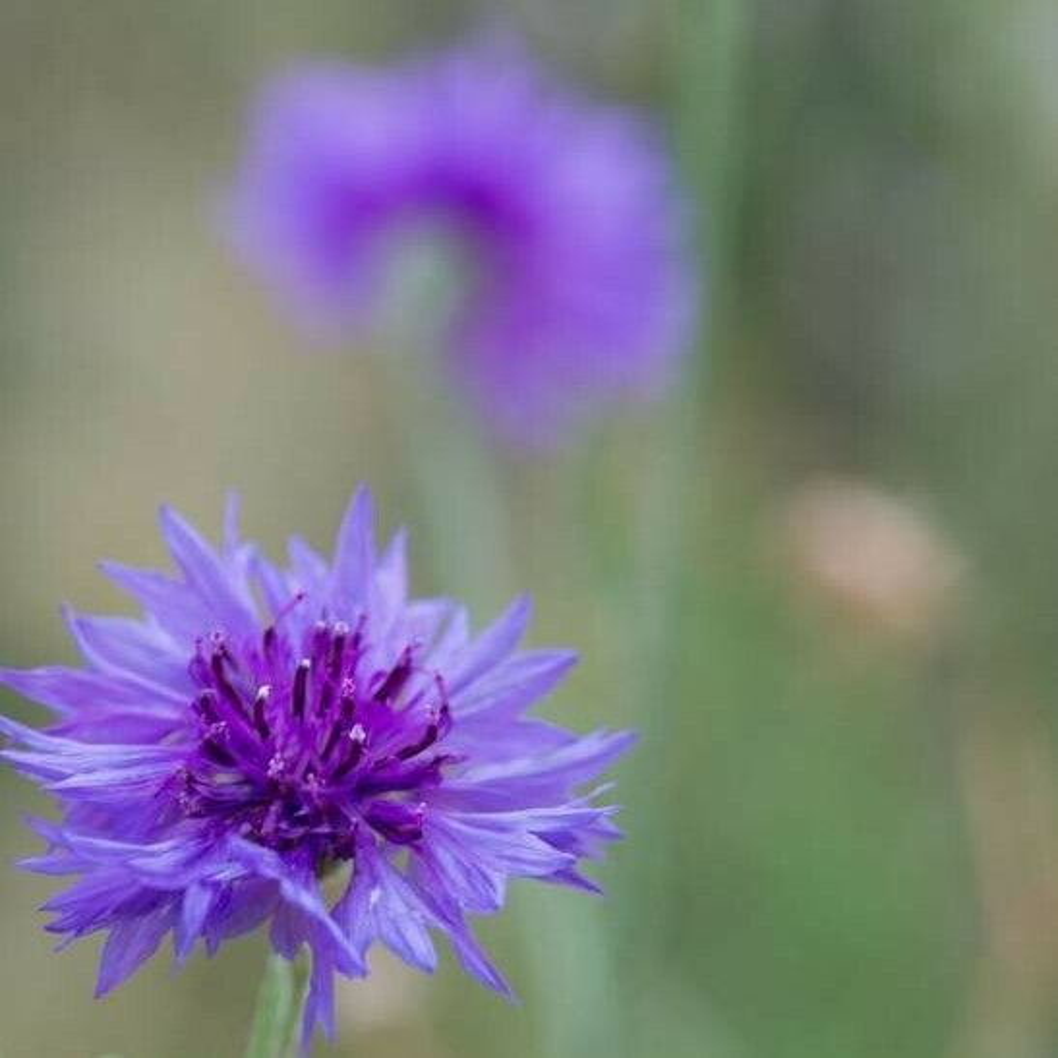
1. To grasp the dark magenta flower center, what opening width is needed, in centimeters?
1.4 cm
